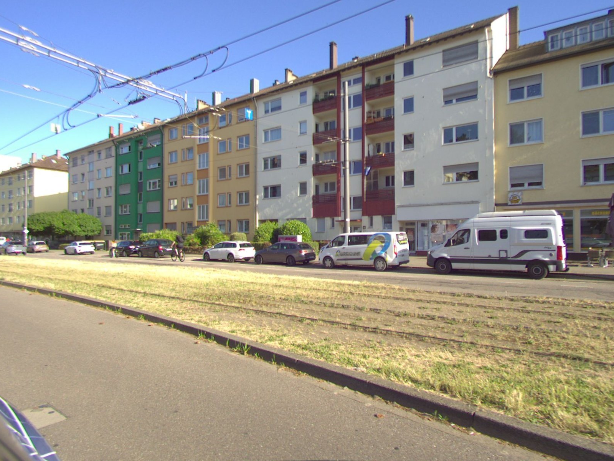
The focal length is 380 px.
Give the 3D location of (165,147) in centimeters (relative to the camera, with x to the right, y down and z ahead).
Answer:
(-1773, -1013, 4877)

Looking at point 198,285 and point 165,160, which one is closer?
point 198,285

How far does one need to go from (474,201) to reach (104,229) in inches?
2086

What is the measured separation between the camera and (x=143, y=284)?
981 centimetres

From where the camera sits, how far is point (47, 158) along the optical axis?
79.7 metres

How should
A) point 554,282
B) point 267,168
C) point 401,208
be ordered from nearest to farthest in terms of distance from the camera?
point 554,282 < point 401,208 < point 267,168

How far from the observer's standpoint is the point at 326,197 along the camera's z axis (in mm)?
35113

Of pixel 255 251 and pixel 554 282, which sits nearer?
pixel 554 282

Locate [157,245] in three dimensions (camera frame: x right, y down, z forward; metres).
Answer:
(-12.54, 1.24, 32.70)

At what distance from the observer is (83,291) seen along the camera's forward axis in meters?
8.98

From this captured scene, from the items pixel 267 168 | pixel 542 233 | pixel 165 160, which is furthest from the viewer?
pixel 165 160

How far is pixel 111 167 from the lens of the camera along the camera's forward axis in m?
57.1

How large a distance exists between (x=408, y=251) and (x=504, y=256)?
5.34 meters

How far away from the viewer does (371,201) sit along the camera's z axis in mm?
30738

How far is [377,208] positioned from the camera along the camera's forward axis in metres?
30.4

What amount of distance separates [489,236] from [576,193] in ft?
34.7

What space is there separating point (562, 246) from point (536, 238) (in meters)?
0.95

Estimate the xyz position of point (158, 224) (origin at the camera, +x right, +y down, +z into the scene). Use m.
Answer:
(-18.95, -0.75, 49.66)

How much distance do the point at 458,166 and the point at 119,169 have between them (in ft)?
157

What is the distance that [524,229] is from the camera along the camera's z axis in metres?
15.7

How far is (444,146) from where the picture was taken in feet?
88.8

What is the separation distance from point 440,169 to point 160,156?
3621 cm

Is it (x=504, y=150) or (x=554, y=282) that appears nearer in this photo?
(x=554, y=282)
